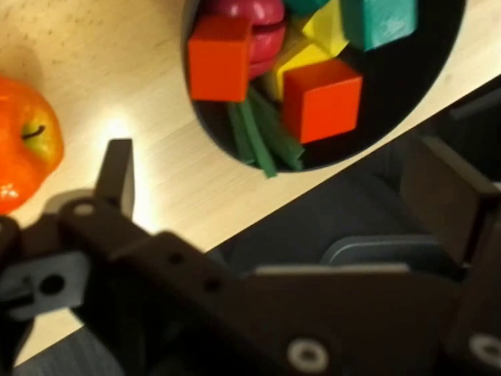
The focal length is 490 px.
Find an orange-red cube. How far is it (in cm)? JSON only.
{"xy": [220, 43], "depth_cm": 24.6}
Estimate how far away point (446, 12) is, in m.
0.295
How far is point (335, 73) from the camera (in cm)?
28.8
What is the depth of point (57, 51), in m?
0.289
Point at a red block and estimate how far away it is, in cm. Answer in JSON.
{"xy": [323, 83], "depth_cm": 28.2}
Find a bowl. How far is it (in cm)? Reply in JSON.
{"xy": [401, 66], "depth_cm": 31.7}
